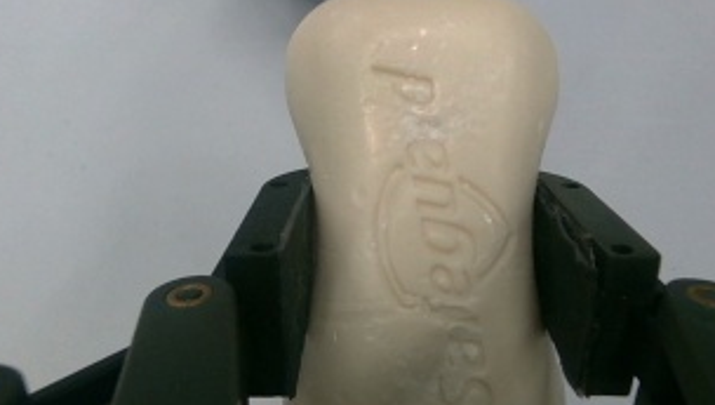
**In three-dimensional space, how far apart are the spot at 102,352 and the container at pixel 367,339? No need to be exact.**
Container not found

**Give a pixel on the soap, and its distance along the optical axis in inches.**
429,234, 4 inches

